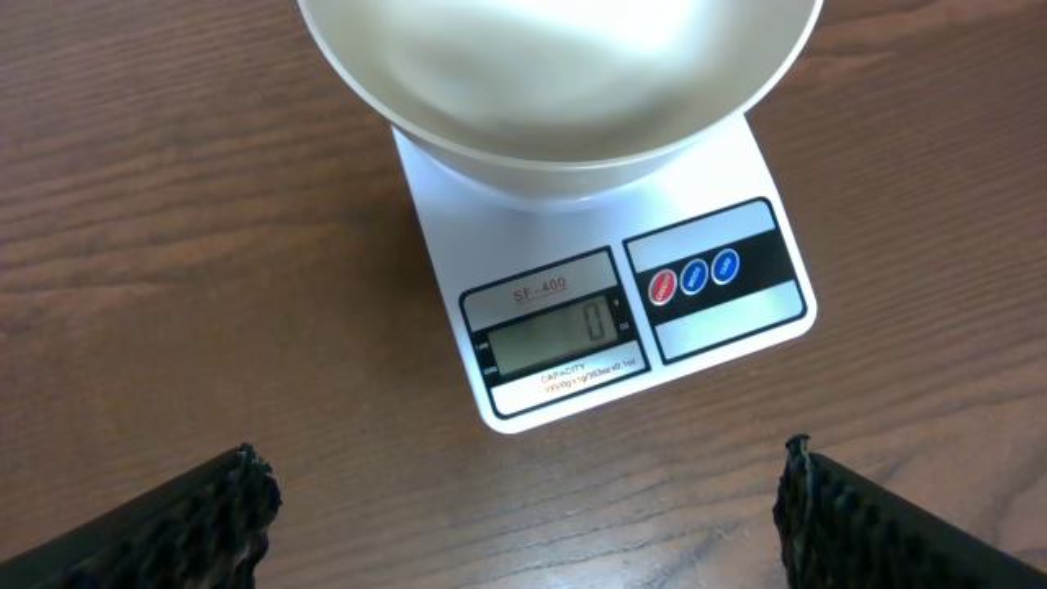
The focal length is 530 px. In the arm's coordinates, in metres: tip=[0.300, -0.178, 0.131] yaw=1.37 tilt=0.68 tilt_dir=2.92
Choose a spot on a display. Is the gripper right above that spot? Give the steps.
Display: pixel (573, 329)
Where the gripper would land: (518, 444)
Error right in the image ≈ 0.022 m
Error up in the image ≈ 0.047 m
Image right, in the arm's axes = (cos(yaw), sin(yaw)) = (cos(1.37), sin(1.37)) = (0.199, 0.980)
Image up, in the arm's axes = (-sin(yaw), cos(yaw)) = (-0.980, 0.199)
Move = error right · image right + error up · image up = 0.022 · (0.199, 0.980) + 0.047 · (-0.980, 0.199) = (-0.042, 0.031) m
Target = tip + move = (0.300, -0.178) + (-0.042, 0.031) = (0.258, -0.147) m
Distance to move = √((-0.042)² + 0.031²) = 0.052 m
Lined up (within 0.02 m)? 0.052 ≥ 0.02, so no
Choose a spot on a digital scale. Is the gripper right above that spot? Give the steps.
Digital scale: pixel (619, 293)
Where the gripper would land: (518, 444)
Error right in the image ≈ 0.041 m
Error up in the image ≈ 0.063 m
Image right, in the arm's axes = (cos(yaw), sin(yaw)) = (cos(1.37), sin(1.37)) = (0.199, 0.980)
Image up, in the arm's axes = (-sin(yaw), cos(yaw)) = (-0.980, 0.199)
Move = error right · image right + error up · image up = 0.041 · (0.199, 0.980) + 0.063 · (-0.980, 0.199) = (-0.054, 0.053) m
Target = tip + move = (0.300, -0.178) + (-0.054, 0.053) = (0.246, -0.125) m
Distance to move = √((-0.054)² + 0.053²) = 0.076 m
Lined up (within 0.02 m)? 0.076 ≥ 0.02, so no
